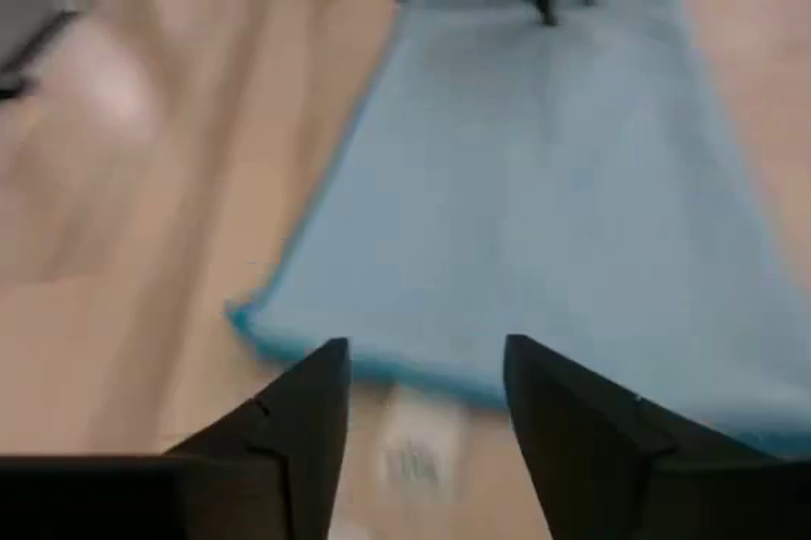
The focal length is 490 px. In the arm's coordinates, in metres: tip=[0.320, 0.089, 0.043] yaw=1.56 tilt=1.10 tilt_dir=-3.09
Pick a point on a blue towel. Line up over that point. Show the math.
Blue towel: at (535, 209)
Spot straight below the gripper: (434, 460)
Gap right in the image ≈ 0.055 m
Gap up in the image ≈ 0.115 m
Image right, in the arm's axes = (cos(yaw), sin(yaw)) = (cos(1.56), sin(1.56)) = (0.011, 1.000)
Image up, in the arm's axes = (-sin(yaw), cos(yaw)) = (-1.000, 0.011)
Move = gap right × image right + gap up × image up = 0.055 × (0.011, 1.000) + 0.115 × (-1.000, 0.011) = (-0.114, 0.056) m
Target = tip + move = (0.320, 0.089) + (-0.114, 0.056) = (0.206, 0.145) m
Length of the move = √((-0.114)² + 0.056²) = 0.127 m
Lined up already (within 0.02 m)? 0.127 ≥ 0.02, so no
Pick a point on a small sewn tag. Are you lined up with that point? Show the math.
Small sewn tag: at (425, 419)
Spot straight below the gripper: (434, 460)
Gap right in the image ≈ -0.002 m
Gap up in the image ≈ 0.014 m
Image right, in the arm's axes = (cos(yaw), sin(yaw)) = (cos(1.56), sin(1.56)) = (0.011, 1.000)
Image up, in the arm's axes = (-sin(yaw), cos(yaw)) = (-1.000, 0.011)
Move = gap right × image right + gap up × image up = -0.002 × (0.011, 1.000) + 0.014 × (-1.000, 0.011) = (-0.014, -0.002) m
Target = tip + move = (0.320, 0.089) + (-0.014, -0.002) = (0.306, 0.087) m
Length of the move = √((-0.014)² + (-0.002)²) = 0.014 m
Lined up (within 0.02 m)? 0.014 < 0.02, so yes
